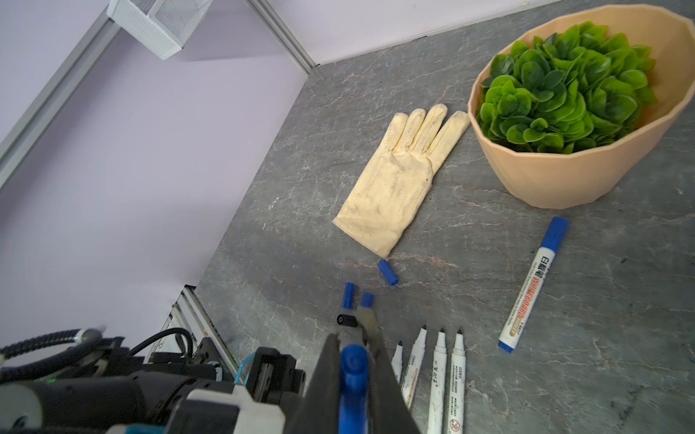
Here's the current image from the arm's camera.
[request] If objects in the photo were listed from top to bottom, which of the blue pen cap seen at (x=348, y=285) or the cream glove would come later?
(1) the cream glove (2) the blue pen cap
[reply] 2
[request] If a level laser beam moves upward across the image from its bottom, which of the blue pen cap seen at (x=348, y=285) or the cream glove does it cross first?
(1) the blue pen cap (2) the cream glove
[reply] 1
